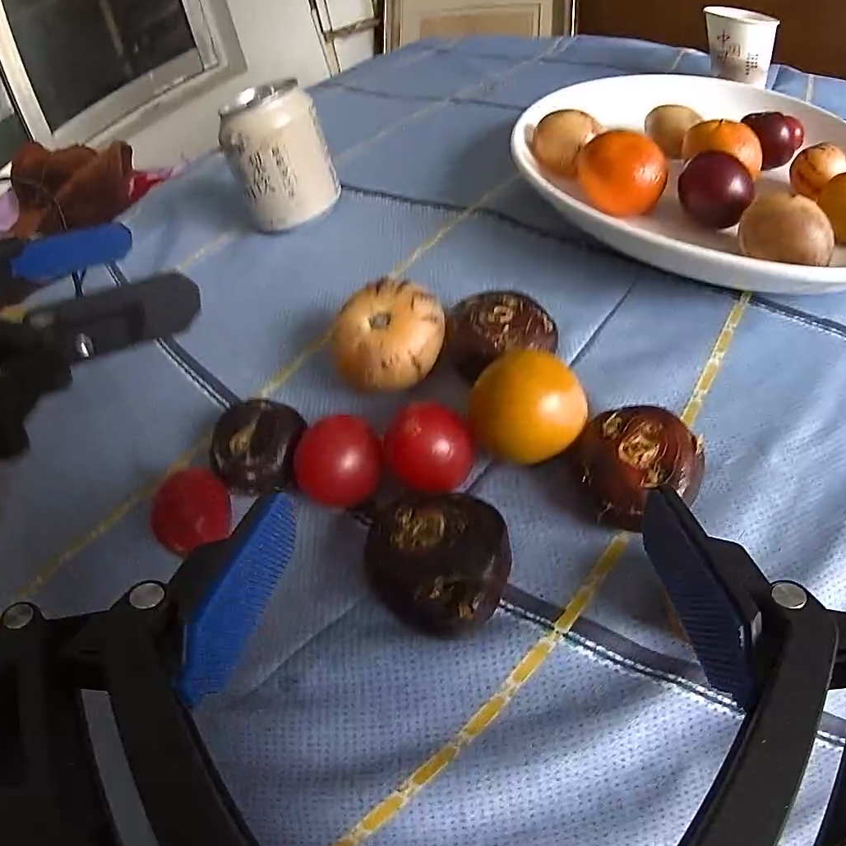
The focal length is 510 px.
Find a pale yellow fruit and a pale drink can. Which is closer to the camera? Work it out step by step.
Pale yellow fruit: pixel (388, 335), depth ≈ 18.4 cm
Pale drink can: pixel (279, 167), depth ≈ 27.4 cm
Depths: 18.4 < 27.4
Answer: pale yellow fruit
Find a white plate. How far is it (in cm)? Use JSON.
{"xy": [715, 270], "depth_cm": 18.3}
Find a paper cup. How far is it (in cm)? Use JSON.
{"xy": [740, 43], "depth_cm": 34.2}
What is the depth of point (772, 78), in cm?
41.2
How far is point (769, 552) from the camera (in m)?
0.133
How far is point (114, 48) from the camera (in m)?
0.905
